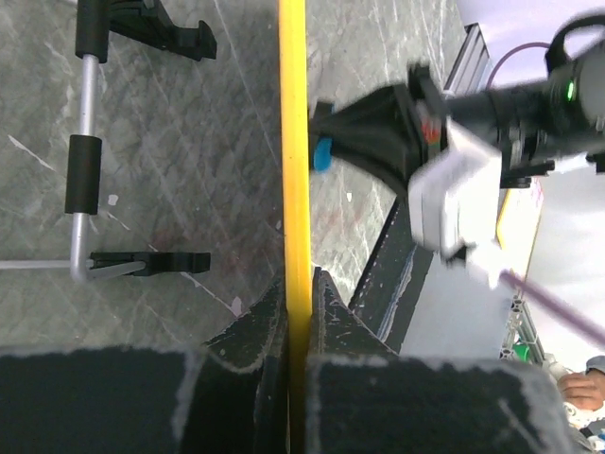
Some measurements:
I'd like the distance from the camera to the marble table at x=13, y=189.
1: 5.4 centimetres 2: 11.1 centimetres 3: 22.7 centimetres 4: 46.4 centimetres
3
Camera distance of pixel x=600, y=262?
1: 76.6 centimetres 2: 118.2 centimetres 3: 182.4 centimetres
2
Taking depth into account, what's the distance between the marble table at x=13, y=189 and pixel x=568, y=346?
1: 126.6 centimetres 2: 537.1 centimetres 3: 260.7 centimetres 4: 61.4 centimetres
1
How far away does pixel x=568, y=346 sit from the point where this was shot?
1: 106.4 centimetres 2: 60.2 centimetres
1
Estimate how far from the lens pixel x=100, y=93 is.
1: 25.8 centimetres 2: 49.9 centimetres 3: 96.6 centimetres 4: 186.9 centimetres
1
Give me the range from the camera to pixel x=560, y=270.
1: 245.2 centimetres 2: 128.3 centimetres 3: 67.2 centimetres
2
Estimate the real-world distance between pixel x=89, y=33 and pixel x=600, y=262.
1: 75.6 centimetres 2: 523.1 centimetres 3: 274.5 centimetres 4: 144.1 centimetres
4
